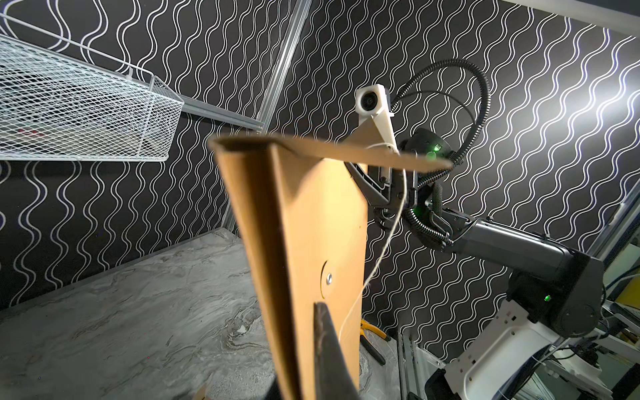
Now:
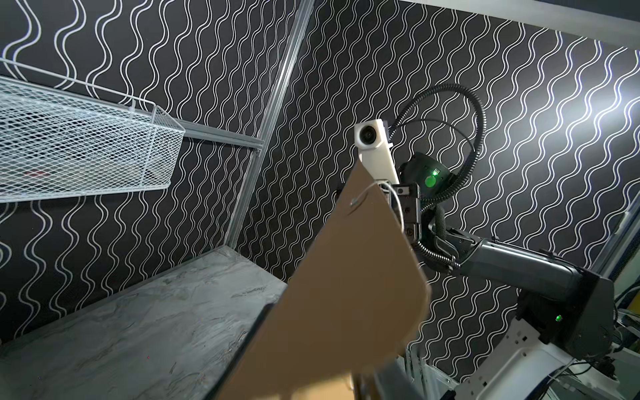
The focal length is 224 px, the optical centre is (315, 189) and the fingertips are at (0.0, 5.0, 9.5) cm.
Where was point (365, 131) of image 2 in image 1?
[367, 97]
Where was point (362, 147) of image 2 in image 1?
[363, 113]
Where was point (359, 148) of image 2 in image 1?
[360, 114]
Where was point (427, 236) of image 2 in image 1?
[423, 212]
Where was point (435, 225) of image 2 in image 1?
[432, 202]
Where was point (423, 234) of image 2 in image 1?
[419, 207]
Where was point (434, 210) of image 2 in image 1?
[432, 187]
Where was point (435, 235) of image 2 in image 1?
[431, 210]
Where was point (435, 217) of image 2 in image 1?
[432, 194]
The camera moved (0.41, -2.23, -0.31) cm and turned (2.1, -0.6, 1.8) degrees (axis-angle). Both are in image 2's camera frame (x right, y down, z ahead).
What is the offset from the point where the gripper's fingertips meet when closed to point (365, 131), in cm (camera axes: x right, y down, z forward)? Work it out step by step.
Match in image 1: (367, 97)
Lens distortion: small, but non-square pixels can throw off triangulation
Depth by eye ≈ 29.8 cm
Right of the camera ≈ 6.7 cm
Down from the camera ≈ -7.2 cm
From the fingertips = (right, down, depth) − fingertips = (6.7, -7.2, 29.8) − (0.0, 5.0, 9.5) = (6.7, -12.2, 20.3) cm
Would closing now pinch that exact spot? no
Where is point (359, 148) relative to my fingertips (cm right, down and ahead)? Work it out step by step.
Match in image 1: (360, 114)
Lens distortion: small, but non-square pixels can throw off triangulation
Depth by eye ≈ 30.0 cm
Right of the camera ≈ 5.9 cm
Down from the camera ≈ -5.2 cm
From the fingertips = (right, down, depth) − fingertips = (5.9, -5.2, 30.0) − (0.0, 5.0, 9.5) = (5.9, -10.2, 20.5) cm
Would closing now pinch that exact spot? no
